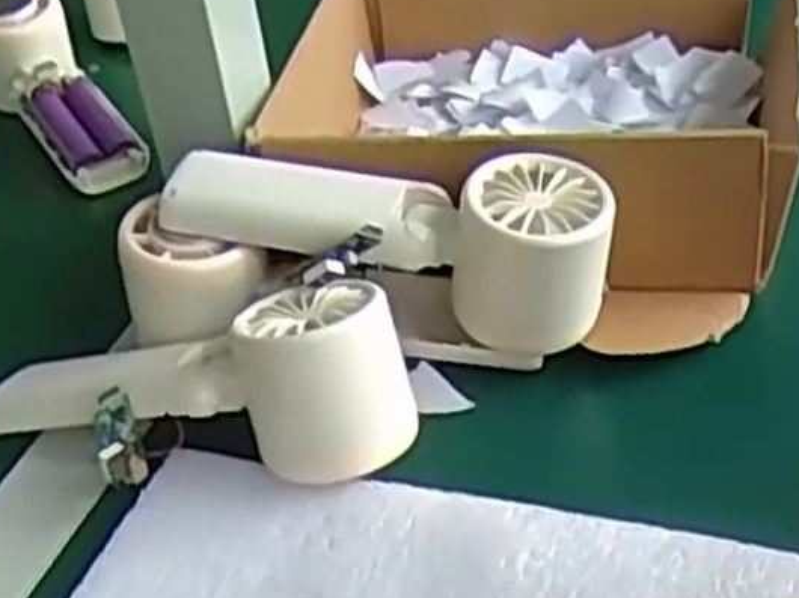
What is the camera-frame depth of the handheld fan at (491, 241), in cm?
45.7
